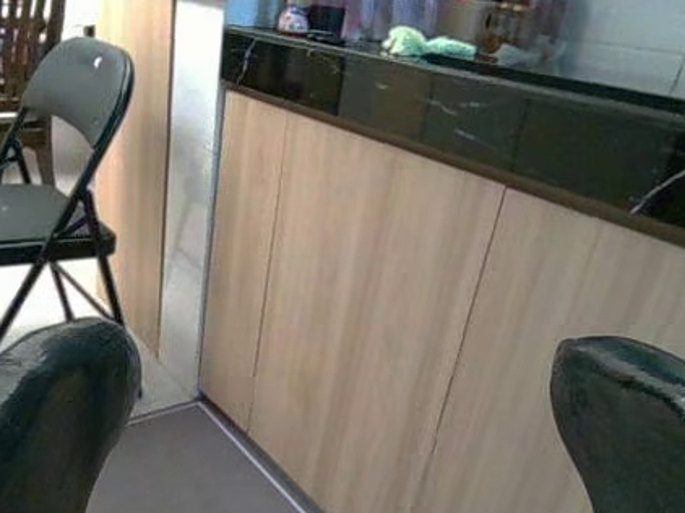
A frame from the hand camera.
(1) Please report the distance between the lens and the point at 320,448. Report lengths in centimetres. Just the number.
Solution: 119.6
(2) How far does the point at 581,344 lie from the point of view of this shot? Report lengths in centimetres. Just the number.
Solution: 9.6
(3) Which is nearer to the camera, would you say: the point at 478,448 or the point at 638,291?
Solution: point at 638,291
(4) Let me check the distance from the point at 413,299 to the point at 515,219. Report lengths in centimetres. Just the number.
Solution: 20.7
(5) need distance the point at 638,291 to the point at 320,448
Report lengths in centimetres. Just the number.
Solution: 65.6
